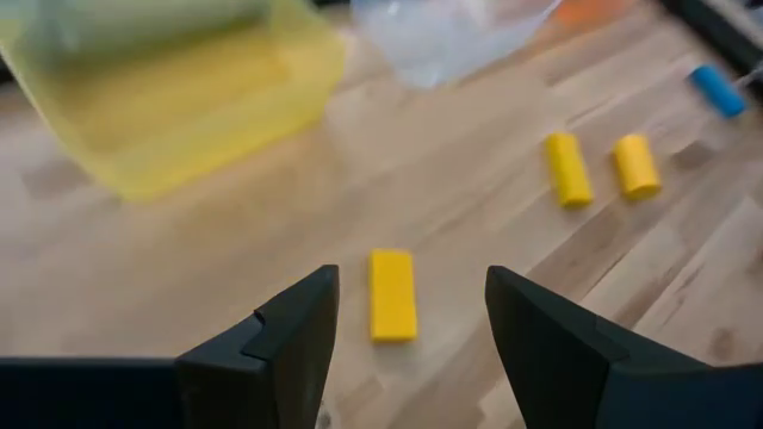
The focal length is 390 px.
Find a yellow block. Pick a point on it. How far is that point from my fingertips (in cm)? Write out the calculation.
Where the fingertips would meet: at (419, 285), depth ≈ 11.0 cm
Yellow block: at (391, 296), depth ≈ 26.4 cm
Ahead = object depth - fingertip depth = 26.4 - 11.0 = 15.4 cm
Right of the fingertips ≈ -0.5 cm
Down from the fingertips ≈ 3.4 cm
Total distance = √(ahead² + right² + down²) = √(15.4² + (-0.5)² + 3.4²) = 15.8 cm
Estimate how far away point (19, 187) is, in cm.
24.5
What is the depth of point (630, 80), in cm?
47.6
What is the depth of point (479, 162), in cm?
35.4
